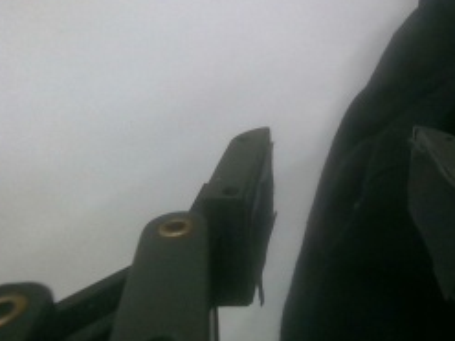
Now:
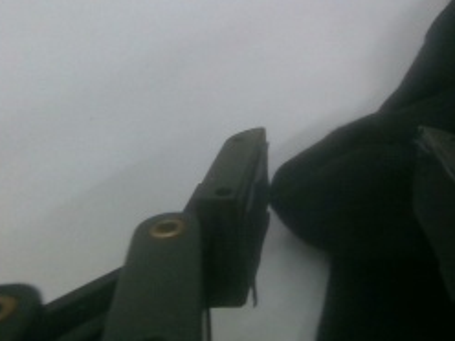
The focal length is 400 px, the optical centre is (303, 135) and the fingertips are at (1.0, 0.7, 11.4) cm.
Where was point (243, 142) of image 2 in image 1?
[247, 141]
